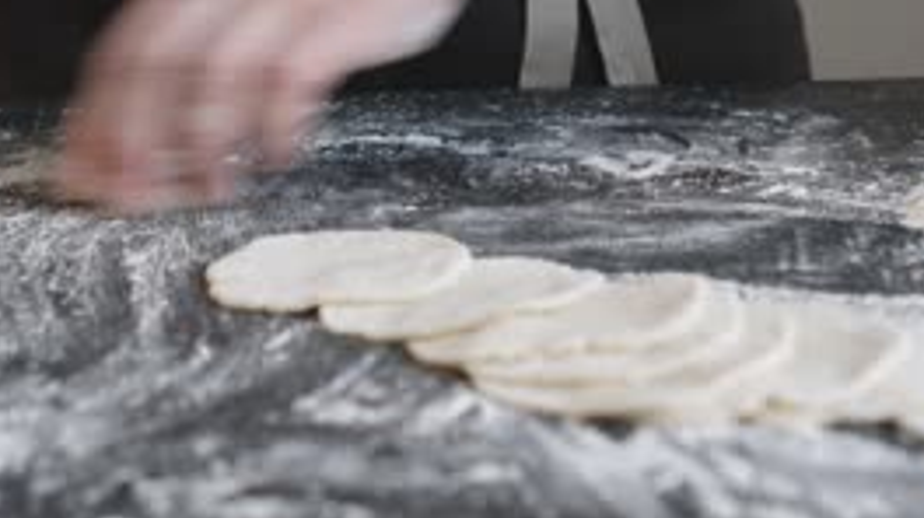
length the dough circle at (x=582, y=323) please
Around 3.3 inches long.
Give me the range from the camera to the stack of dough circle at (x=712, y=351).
Looks like 29.3 inches.
